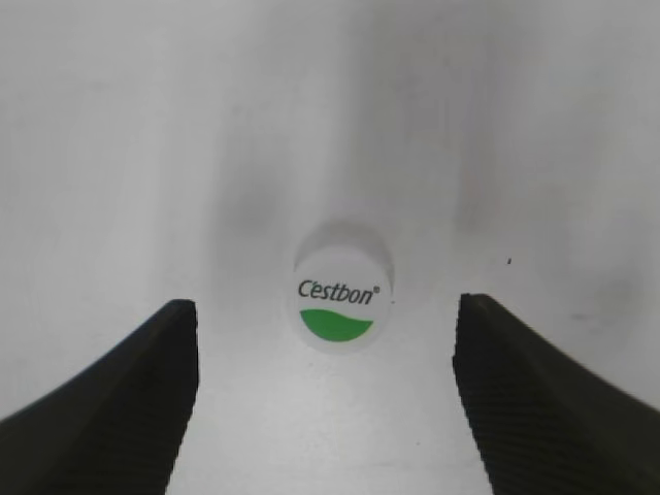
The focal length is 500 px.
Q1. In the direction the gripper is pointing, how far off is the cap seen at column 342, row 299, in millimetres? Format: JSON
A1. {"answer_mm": 14}

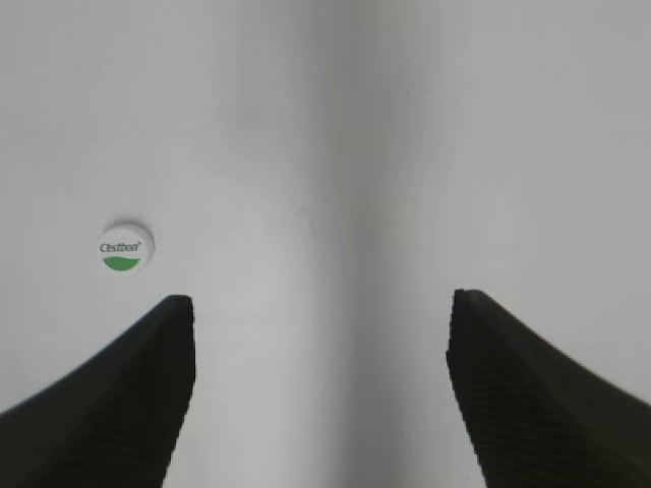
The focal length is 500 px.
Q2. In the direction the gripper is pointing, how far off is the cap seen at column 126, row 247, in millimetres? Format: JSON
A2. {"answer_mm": 170}

